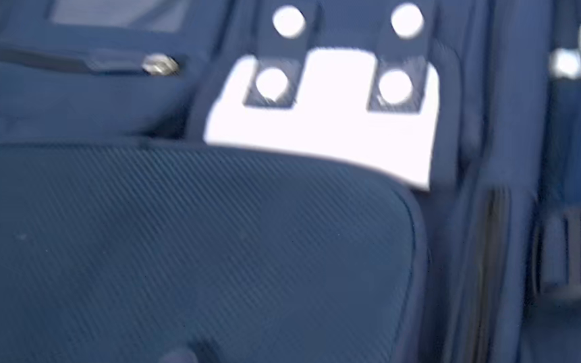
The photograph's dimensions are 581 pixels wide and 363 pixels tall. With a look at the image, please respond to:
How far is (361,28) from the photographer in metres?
0.246

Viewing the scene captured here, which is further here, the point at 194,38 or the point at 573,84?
the point at 194,38

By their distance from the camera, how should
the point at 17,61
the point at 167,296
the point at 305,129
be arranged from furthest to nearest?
the point at 17,61
the point at 305,129
the point at 167,296

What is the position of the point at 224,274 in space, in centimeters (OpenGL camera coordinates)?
(-2.3, -3.3, -17.7)

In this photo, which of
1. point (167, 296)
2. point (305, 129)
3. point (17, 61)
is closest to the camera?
point (167, 296)

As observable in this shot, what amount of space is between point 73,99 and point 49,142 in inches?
2.50

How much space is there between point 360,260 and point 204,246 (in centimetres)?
6.2

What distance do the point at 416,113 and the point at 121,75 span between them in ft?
0.544

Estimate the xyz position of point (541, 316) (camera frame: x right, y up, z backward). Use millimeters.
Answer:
(100, -50, -160)

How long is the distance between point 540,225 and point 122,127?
21.1 centimetres

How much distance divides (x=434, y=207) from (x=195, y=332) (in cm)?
10.7

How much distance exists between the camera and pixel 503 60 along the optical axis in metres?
0.205

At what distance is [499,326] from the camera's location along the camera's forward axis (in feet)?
0.520

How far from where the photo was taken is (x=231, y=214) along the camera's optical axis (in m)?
0.187

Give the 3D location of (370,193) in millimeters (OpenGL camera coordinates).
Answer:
(31, -4, -171)

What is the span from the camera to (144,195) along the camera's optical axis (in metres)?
0.202

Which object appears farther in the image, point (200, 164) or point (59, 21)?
point (59, 21)

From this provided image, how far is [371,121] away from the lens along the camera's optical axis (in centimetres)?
21.5

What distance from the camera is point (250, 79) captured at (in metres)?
0.254

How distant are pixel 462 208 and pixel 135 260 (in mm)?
133

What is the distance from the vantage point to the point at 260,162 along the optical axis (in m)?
0.191

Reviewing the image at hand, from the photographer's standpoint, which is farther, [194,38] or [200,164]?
[194,38]

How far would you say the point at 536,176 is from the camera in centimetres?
18.0
